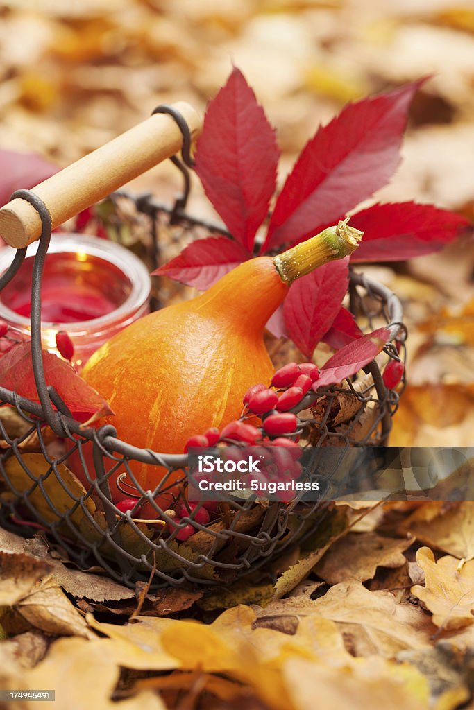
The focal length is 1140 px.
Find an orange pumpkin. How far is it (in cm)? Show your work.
Pixel: (201, 353)
Opposite edges: (118, 430), (344, 223)
Size in pixels = sqrt((344 - 118)**2 + (430 - 223)**2) = 306 px
Physical size ~ 14.7 cm
Depth = focal length * physical size / size in pixels = 1140 * 14.7 / 306 = 54.8 cm
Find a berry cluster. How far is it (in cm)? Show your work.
Pixel: (266, 410)
Opposite edges: (184, 451), (318, 372)
Size in pixels = sqrt((318 - 184)**2 + (451 - 372)**2) = 156 px
Physical size ~ 6.8 cm
Depth = focal length * physical size / size in pixels = 1140 * 6.8 / 156 = 49.7 cm
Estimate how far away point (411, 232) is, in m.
0.609
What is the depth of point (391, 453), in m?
0.619
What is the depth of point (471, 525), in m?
0.604
